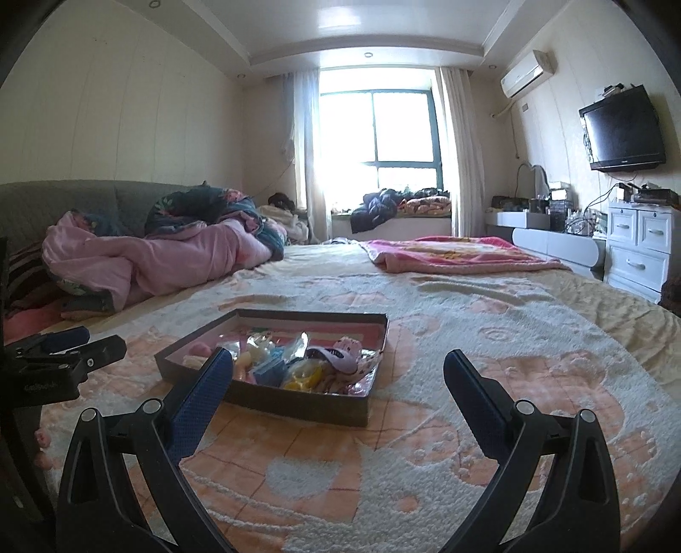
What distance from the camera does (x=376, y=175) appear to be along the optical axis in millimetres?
3279

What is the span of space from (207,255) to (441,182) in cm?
326.0

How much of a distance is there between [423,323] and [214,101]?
3023mm

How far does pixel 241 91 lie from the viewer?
8.538ft

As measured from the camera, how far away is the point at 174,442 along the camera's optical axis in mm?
54

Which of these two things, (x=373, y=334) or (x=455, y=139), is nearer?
(x=373, y=334)

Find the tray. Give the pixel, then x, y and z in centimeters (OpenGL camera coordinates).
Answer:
[298, 406], at (-3.9, -12.7, -23.6)

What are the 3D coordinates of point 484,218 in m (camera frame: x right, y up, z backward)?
(1.695, 0.702, -2.618)

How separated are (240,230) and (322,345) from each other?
0.791 m

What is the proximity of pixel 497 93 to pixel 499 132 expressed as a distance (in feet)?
1.893

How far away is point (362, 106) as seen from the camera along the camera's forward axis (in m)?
3.087

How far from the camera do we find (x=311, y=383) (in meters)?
0.271

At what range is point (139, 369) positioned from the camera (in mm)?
310

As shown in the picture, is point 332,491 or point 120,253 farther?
point 120,253

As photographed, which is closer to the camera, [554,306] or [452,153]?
[554,306]

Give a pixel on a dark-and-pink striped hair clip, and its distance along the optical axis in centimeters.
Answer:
[336,355], 29.2 centimeters

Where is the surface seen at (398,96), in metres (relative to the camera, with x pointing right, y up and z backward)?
(0.870, 2.621, -3.003)

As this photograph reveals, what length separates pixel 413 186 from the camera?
10.598ft

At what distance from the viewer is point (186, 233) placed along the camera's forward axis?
0.842m
